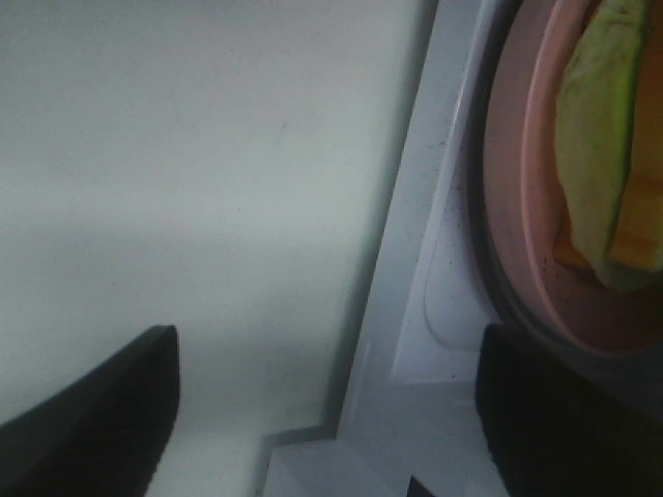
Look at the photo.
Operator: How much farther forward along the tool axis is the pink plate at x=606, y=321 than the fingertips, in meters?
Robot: 0.121 m.
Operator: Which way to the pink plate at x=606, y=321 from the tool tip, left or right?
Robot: Right.
